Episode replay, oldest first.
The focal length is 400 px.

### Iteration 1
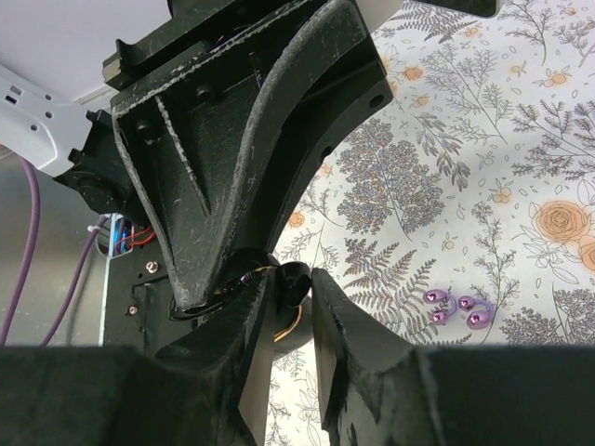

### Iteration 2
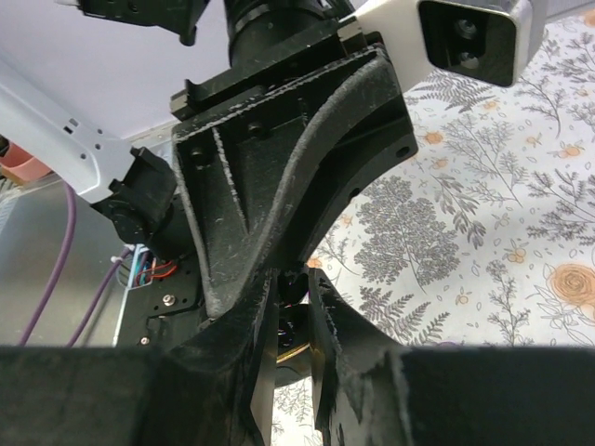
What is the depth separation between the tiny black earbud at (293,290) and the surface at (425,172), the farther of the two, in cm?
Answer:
~31.9 cm
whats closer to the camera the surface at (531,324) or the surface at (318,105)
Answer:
The surface at (318,105)
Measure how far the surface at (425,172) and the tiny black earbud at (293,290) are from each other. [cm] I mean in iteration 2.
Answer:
~36.4 cm
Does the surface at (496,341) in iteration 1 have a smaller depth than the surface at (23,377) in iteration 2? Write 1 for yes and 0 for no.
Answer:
0
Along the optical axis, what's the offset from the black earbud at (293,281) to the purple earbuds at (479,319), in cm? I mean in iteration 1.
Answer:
~17.4 cm
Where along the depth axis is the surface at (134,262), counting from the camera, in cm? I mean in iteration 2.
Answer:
~56.0 cm
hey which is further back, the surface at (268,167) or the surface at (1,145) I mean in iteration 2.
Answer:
The surface at (1,145)
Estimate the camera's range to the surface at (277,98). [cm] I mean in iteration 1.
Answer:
~13.9 cm
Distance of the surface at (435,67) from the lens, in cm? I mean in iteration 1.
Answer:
~46.3 cm
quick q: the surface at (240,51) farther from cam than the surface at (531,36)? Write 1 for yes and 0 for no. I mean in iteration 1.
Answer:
0
